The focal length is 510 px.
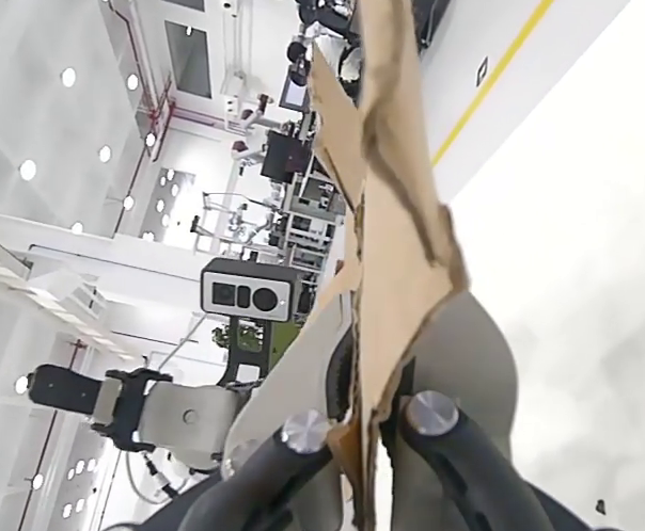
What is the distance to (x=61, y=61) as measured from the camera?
5961mm

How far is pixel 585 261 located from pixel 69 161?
709.5 cm

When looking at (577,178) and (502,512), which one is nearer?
(502,512)

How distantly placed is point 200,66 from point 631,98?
24.805ft

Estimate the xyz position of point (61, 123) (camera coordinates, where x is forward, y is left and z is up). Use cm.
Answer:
(618.6, 298.1, 162.7)

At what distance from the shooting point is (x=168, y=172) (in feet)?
23.486

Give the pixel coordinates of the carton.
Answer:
[388, 176]

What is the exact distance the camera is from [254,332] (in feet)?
1.308

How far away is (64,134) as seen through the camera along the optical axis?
6.303m

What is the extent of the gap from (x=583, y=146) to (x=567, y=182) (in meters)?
0.028

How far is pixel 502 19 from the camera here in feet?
7.109

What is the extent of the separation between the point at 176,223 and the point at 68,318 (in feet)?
5.612

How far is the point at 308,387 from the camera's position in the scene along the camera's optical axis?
0.103 m

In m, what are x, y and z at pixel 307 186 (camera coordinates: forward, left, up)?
(3.808, 0.124, 0.585)

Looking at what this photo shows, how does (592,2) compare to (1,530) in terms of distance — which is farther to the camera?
(1,530)

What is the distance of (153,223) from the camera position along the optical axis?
703.5cm

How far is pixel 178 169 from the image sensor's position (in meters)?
7.126

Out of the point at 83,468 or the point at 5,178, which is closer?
the point at 5,178
